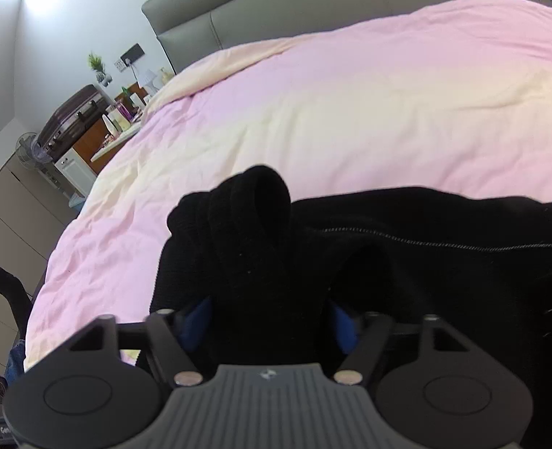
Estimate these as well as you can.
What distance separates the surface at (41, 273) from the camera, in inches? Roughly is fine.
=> 81 in
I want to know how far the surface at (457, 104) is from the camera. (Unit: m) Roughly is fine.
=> 0.25 m
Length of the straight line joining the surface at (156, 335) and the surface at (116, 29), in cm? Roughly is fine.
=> 180 cm
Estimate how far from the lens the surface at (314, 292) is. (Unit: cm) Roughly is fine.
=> 12 cm
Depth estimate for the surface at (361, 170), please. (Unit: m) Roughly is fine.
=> 0.25 m
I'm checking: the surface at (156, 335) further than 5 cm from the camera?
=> yes
